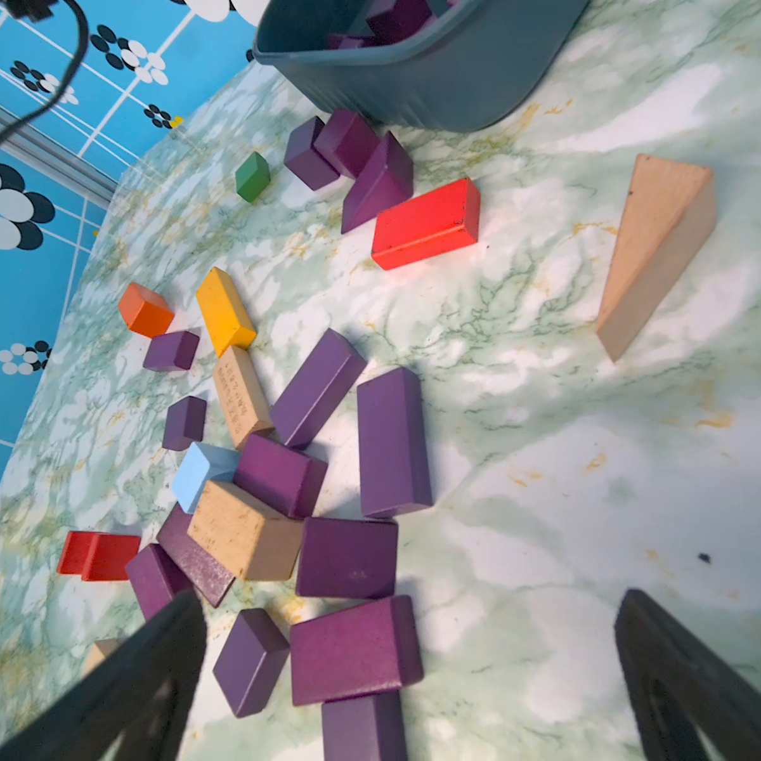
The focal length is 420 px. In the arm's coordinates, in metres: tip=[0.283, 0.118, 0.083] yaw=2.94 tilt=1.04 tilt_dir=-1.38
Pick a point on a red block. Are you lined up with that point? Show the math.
Red block: at (432, 226)
Going straight down, the gripper lands at: (515, 609)
Offset right in the picture ≈ -0.018 m
Offset up in the picture ≈ 0.163 m
Picture right, in the arm's axes = (cos(yaw), sin(yaw)) = (cos(2.94), sin(2.94)) = (-0.980, 0.200)
Picture up, in the arm's axes = (-sin(yaw), cos(yaw)) = (-0.200, -0.980)
Move = offset right × picture right + offset up × picture up = -0.018 × (-0.980, 0.200) + 0.163 × (-0.200, -0.980) = (-0.015, -0.163) m
New position = tip + move = (0.283, 0.118) + (-0.015, -0.163) = (0.268, -0.045) m
Length of the move = √((-0.015)² + (-0.163)²) = 0.164 m
Lined up (within 0.02 m)? 0.164 ≥ 0.02, so no
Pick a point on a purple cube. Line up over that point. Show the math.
Purple cube: at (254, 654)
Going straight down, the gripper lands at: (515, 609)
Offset right in the picture ≈ -0.119 m
Offset up in the picture ≈ -0.019 m
Picture right, in the arm's axes = (cos(yaw), sin(yaw)) = (cos(2.94), sin(2.94)) = (-0.980, 0.200)
Picture up, in the arm's axes = (-sin(yaw), cos(yaw)) = (-0.200, -0.980)
Move = offset right × picture right + offset up × picture up = -0.119 × (-0.980, 0.200) + (-0.019) × (-0.200, -0.980) = (0.120, -0.005) m
New position = tip + move = (0.283, 0.118) + (0.120, -0.005) = (0.403, 0.113) m
Length of the move = √(0.120² + (-0.005)²) = 0.120 m
Lined up to begin with (within 0.02 m)? 0.120 ≥ 0.02, so no
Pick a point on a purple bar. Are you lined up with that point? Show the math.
Purple bar: at (334, 363)
Going straight down, the gripper lands at: (515, 609)
Offset right in the picture ≈ -0.081 m
Offset up in the picture ≈ 0.108 m
Picture right, in the arm's axes = (cos(yaw), sin(yaw)) = (cos(2.94), sin(2.94)) = (-0.980, 0.200)
Picture up, in the arm's axes = (-sin(yaw), cos(yaw)) = (-0.200, -0.980)
Move = offset right × picture right + offset up × picture up = -0.081 × (-0.980, 0.200) + 0.108 × (-0.200, -0.980) = (0.058, -0.122) m
New position = tip + move = (0.283, 0.118) + (0.058, -0.122) = (0.341, -0.004) m
Length of the move = √(0.058² + (-0.122)²) = 0.135 m
Lined up (within 0.02 m)? 0.135 ≥ 0.02, so no
